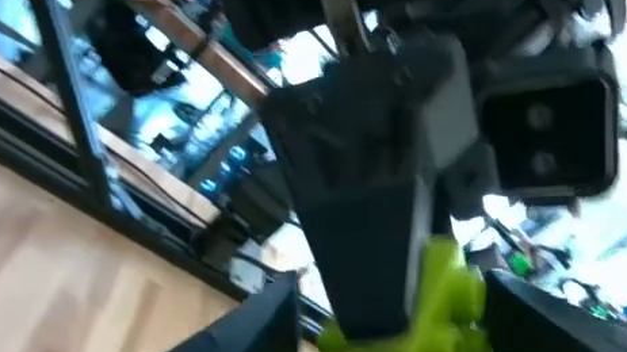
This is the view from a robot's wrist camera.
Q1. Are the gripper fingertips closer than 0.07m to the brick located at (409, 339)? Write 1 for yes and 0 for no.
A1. 1

